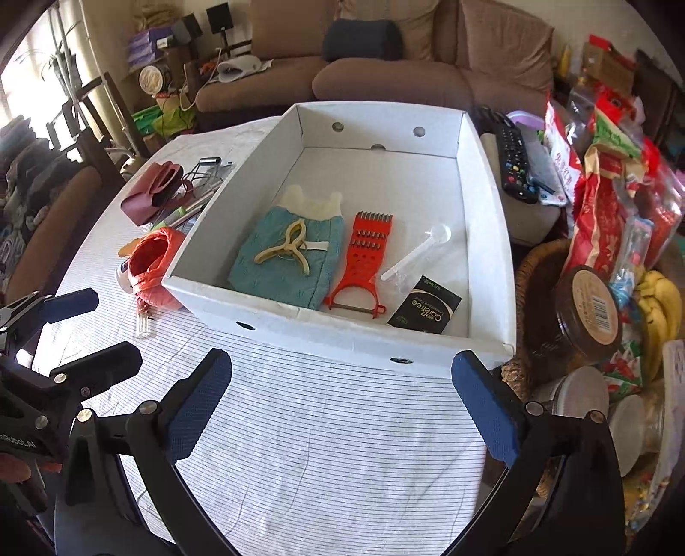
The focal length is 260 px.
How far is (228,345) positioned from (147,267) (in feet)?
0.494

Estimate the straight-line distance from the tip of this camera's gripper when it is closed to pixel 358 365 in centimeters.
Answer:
15.0

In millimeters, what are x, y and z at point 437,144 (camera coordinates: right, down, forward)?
(176, -239, 416)

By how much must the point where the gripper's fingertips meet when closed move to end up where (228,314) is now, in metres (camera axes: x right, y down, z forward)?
(-0.104, 0.000, 0.097)

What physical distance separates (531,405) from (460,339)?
0.108m

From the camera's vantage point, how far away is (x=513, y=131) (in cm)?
31.0

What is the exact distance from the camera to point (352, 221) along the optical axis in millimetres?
369

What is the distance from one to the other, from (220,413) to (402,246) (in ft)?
0.995

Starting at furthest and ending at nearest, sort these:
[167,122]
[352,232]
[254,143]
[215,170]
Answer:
[167,122] → [254,143] → [215,170] → [352,232]

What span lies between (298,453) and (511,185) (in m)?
0.369

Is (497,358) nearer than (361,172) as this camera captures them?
Yes

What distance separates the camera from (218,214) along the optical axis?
0.286 meters

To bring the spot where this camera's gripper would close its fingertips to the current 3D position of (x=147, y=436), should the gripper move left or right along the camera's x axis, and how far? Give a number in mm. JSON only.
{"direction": "left", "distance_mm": 56}

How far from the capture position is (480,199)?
0.926 feet

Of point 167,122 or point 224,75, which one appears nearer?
point 224,75

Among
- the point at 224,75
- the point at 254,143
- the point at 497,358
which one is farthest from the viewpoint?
the point at 224,75

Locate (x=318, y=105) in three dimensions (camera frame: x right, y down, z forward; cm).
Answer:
(-3.9, -30.7, 40.4)

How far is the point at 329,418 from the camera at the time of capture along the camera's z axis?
239 millimetres

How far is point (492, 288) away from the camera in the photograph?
218 mm

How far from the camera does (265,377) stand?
0.871ft

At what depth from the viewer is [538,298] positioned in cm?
23.8

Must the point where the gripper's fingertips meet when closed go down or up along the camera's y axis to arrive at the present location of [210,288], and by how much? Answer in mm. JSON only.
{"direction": "up", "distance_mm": 26}

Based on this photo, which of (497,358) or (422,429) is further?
(422,429)

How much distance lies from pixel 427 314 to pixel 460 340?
0.297 ft

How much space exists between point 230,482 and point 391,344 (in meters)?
0.231

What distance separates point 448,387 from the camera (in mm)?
246

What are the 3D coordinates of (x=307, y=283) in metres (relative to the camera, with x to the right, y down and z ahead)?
(-0.038, 0.009, 0.305)
